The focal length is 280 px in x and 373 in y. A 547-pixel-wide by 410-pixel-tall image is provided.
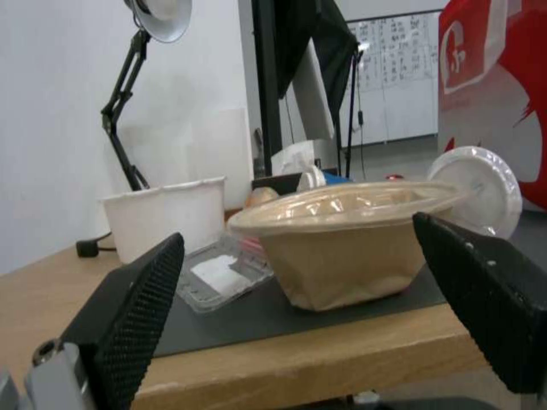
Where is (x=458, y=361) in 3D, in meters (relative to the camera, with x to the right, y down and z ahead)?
(0.122, 0.077, 0.184)

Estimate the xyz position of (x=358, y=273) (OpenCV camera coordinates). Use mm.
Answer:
(63, 37, 211)

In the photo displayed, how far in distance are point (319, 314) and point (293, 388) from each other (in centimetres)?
6.1

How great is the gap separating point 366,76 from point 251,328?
2.750m

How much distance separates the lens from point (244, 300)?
0.881 ft

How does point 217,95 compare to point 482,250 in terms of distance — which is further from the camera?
point 217,95

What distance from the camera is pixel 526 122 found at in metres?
0.419

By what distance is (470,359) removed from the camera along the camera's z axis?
185 mm

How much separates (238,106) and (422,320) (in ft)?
2.299

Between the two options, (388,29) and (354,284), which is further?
(388,29)

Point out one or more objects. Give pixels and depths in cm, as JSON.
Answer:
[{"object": "lidded tan bowl", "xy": [342, 244], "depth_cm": 19.6}]

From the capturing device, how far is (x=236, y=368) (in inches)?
7.21

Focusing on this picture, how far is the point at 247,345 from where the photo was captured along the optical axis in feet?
0.670

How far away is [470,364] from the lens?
18.5cm

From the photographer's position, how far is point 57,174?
0.774m

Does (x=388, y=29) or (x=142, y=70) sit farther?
(x=388, y=29)

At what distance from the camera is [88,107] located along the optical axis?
30.15 inches

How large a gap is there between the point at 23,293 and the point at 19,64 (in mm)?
572
